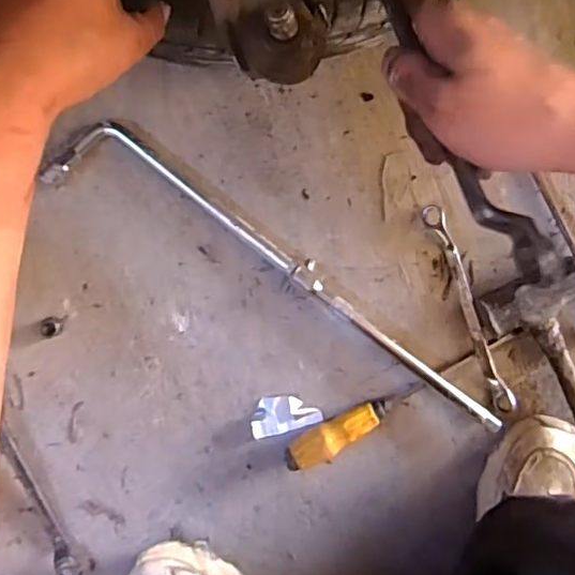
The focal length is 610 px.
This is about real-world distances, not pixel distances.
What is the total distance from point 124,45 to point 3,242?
109mm

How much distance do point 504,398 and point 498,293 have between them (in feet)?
0.352

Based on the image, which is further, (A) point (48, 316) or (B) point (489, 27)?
(A) point (48, 316)

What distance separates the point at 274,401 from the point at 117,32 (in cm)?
41.5

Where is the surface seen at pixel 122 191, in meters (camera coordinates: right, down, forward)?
(-0.157, -0.096, 0.604)

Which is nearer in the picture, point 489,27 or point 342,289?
point 489,27

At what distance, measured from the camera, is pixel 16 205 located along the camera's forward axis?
0.257 m

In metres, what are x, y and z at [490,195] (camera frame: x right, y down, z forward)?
(0.212, -0.096, 0.610)

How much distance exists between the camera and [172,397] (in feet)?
2.064

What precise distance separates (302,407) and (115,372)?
183 mm

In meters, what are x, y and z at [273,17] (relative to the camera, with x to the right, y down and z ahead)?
(-0.007, -0.129, 0.279)

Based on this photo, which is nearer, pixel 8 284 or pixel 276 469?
pixel 8 284

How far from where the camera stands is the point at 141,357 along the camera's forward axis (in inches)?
24.61

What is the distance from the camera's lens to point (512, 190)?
601mm

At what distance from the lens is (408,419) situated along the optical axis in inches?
24.87

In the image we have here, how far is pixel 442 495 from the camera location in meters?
0.639

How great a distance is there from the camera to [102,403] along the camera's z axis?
2.076 ft

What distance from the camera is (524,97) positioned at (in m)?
0.246

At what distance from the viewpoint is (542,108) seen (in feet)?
0.802

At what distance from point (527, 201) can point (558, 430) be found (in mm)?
223

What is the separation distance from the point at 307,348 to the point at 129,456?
0.198 metres
